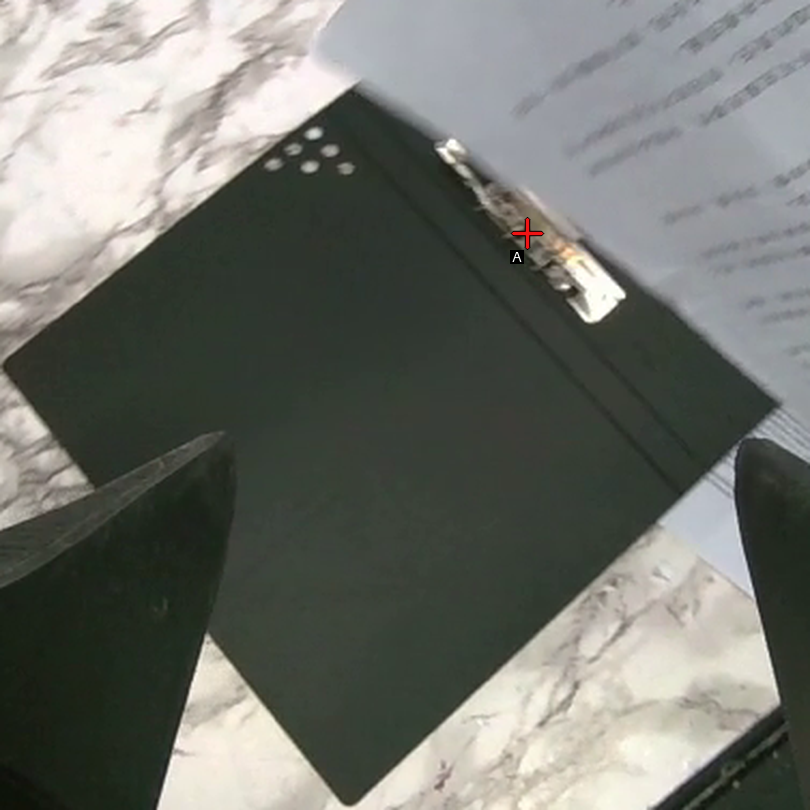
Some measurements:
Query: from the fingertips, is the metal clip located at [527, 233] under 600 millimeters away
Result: yep
